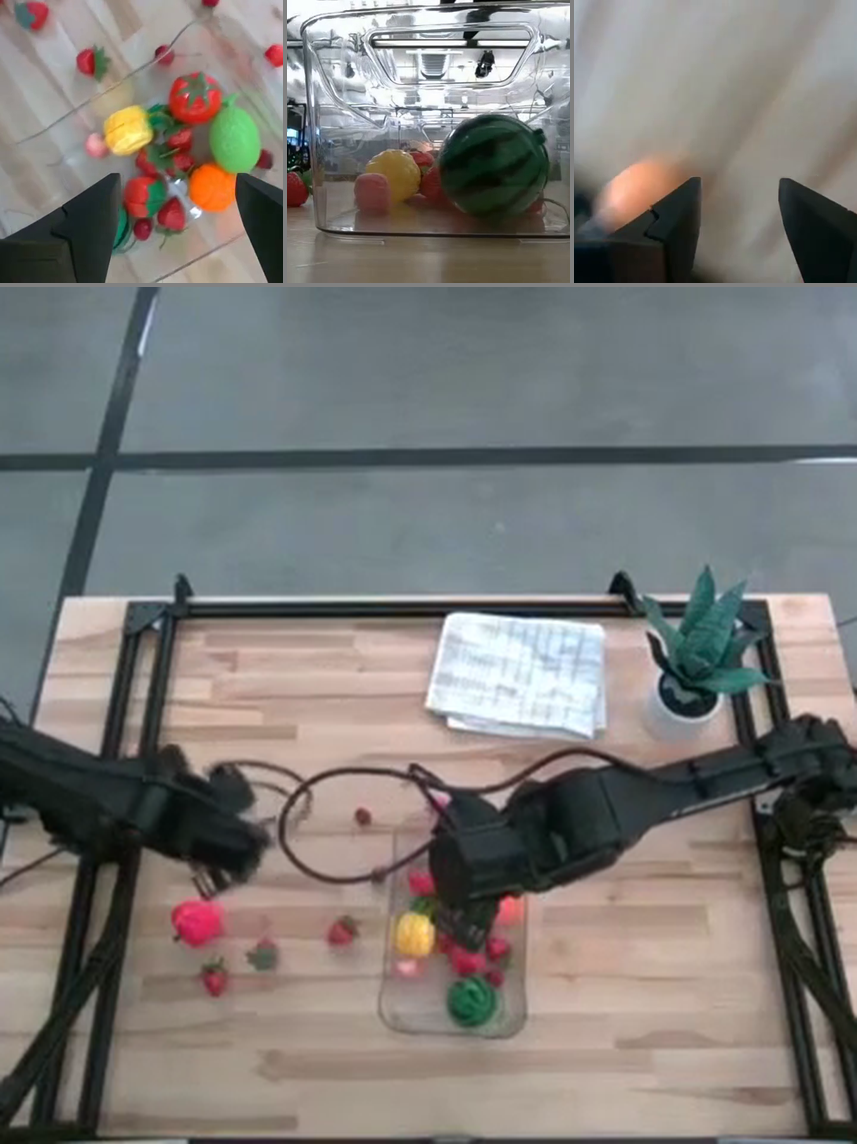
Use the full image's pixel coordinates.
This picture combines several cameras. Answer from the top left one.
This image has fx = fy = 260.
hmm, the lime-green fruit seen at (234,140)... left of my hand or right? I'd say right.
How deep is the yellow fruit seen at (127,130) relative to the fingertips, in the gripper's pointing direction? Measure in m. Around 0.157 m to go.
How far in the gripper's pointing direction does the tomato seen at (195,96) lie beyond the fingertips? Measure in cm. About 15.1 cm, forward only.
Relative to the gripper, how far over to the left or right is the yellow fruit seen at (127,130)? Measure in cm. Roughly 4.6 cm to the left for the yellow fruit seen at (127,130).
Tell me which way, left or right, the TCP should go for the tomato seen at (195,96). right
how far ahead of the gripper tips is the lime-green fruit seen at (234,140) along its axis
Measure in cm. Roughly 13.8 cm.
